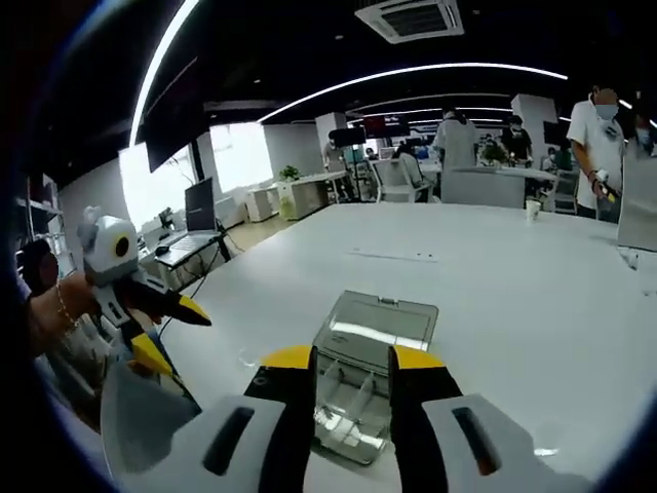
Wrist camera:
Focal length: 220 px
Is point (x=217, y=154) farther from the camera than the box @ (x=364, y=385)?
Yep

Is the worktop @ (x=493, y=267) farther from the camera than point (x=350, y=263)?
Nope

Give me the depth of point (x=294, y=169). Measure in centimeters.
Approximately 437.1cm

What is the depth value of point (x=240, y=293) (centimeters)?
Approximately 55.9cm

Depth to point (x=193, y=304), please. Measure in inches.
Approximately 8.2in

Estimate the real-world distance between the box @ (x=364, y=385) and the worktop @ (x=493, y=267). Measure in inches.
Approximately 17.5in

